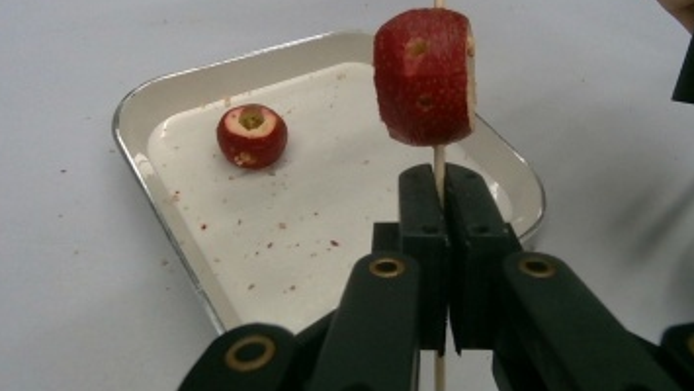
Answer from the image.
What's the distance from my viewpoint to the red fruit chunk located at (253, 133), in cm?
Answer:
17.8 cm from the camera.
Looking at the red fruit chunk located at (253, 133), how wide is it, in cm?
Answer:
Somewhere near 2.8 cm.
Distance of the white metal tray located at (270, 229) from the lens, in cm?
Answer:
I'd say 17.3 cm.
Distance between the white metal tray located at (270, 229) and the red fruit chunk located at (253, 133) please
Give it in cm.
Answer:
Approximately 4.1 cm.
